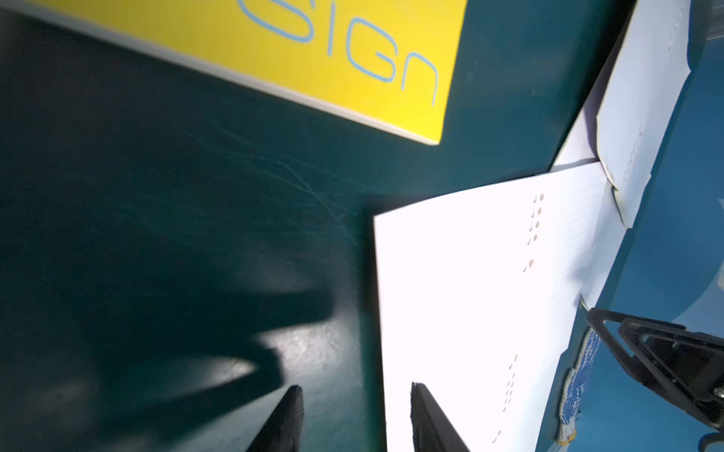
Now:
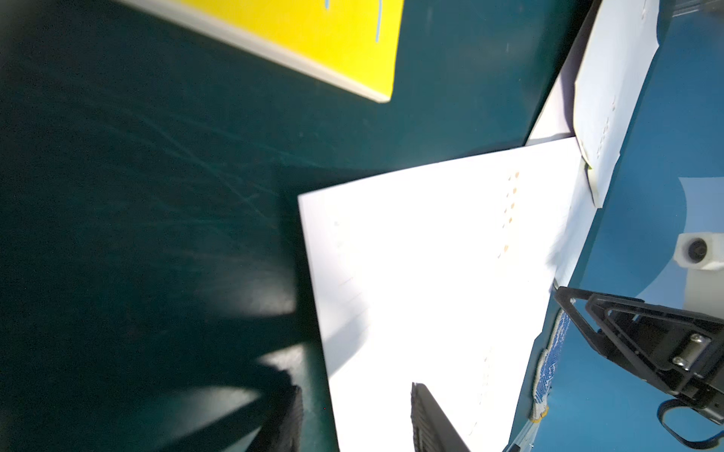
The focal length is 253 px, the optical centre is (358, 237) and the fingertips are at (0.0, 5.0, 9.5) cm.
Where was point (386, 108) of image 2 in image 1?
[435, 148]
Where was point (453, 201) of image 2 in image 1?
[485, 219]
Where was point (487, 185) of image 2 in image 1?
[514, 206]
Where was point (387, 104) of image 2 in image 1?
[436, 145]
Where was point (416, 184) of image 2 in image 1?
[456, 207]
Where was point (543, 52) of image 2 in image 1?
[566, 91]
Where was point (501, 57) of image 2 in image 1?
[529, 98]
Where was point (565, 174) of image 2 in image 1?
[589, 197]
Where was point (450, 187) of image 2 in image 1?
[482, 208]
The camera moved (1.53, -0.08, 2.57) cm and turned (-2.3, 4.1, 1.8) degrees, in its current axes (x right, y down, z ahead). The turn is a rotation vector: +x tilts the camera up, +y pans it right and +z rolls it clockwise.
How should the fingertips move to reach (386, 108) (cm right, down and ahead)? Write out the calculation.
In image 1: (435, 148)
Lens distortion: small
Corrected for the turn = (435, 148) rotated by (2.3, -4.1, -1.8) degrees = (414, 136)
Shift in x = 414 − 386 = 28 px
Pixels from centre = 414 − 358 = 56 px
Depth = (focal length × move right − pixels from centre × move ahead) ÷ shift = (253 × 1.53 − 56 × 2.57) ÷ 28 = (387.09 − 143.92) ÷ 28 = 243.17 ÷ 28 = 8.7 cm
Right of the camera ≈ 0.9 cm
Down from the camera ≈ -4.2 cm
From the fingertips = (right, down, depth) − fingertips = (0.9, -4.2, 8.7) − (0.0, 5.0, 9.5) = (0.9, -9.2, -0.8) cm
Would closing now pinch that exact spot? no
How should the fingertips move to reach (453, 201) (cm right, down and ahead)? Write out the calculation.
In image 1: (485, 219)
Lens distortion: small
Corrected for the turn = (485, 219) rotated by (2.3, -4.1, -1.8) degrees = (463, 206)
Shift in x = 463 − 453 = 10 px
Pixels from centre = 463 − 358 = 105 px
Depth = (focal length × move right − pixels from centre × move ahead) ÷ shift = (253 × 1.53 − 105 × 2.57) ÷ 10 = (387.09 − 269.85) ÷ 10 = 117.24 ÷ 10 = 11.7 cm
Right of the camera = (x − centre x) × depth ÷ focal length = (453 − 358) × 11.7 ÷ 253 = 4.4 cm
Down from the camera = (y − centre y) × depth ÷ focal length = (201 − 237) × 11.7 ÷ 253 = -1.7 cm
From the fingertips = (right, down, depth) − fingertips = (4.4, -1.7, 11.7) − (0.0, 5.0, 9.5) = (4.4, -6.7, 2.2) cm
Would closing now pinch that exact spot? no
